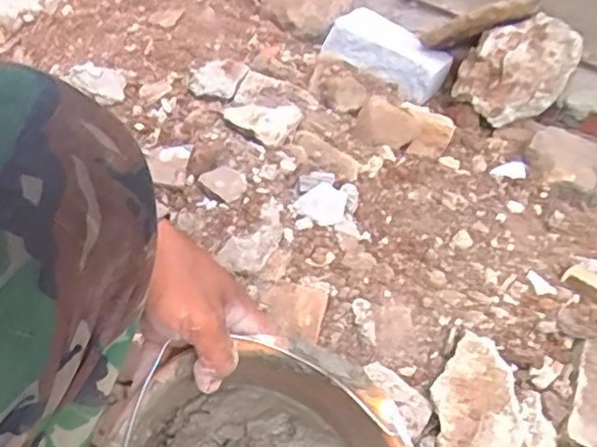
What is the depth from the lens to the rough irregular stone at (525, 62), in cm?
101.4
